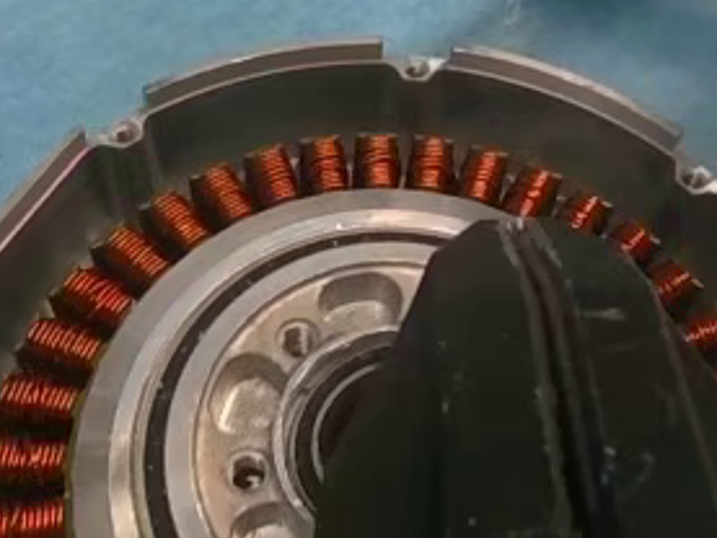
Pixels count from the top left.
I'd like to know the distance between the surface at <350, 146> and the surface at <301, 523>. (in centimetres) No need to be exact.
Around 5cm.

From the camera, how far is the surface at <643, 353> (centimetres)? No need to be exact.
Looks like 7cm.

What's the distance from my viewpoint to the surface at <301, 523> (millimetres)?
About 99mm.

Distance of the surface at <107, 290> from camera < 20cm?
yes

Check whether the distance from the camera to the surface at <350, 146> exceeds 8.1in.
no

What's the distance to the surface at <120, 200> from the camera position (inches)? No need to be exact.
Roughly 5in from the viewpoint.

